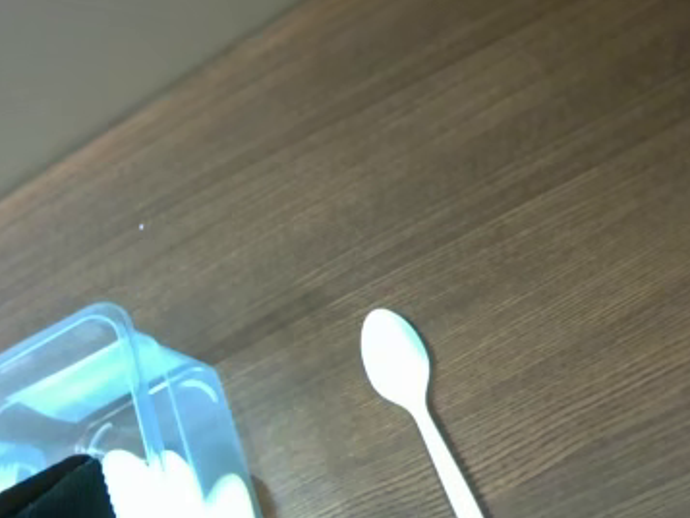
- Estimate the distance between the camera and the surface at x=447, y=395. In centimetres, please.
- 35.1 cm
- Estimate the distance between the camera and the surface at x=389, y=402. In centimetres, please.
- 36.2 cm
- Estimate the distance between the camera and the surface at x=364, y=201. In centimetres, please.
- 41.7 cm
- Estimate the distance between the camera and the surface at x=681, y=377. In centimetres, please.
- 30.7 cm
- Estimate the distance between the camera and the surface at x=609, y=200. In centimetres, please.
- 35.4 cm
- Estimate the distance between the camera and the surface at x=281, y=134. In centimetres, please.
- 46.4 cm
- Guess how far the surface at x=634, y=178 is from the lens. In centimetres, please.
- 35.3 cm
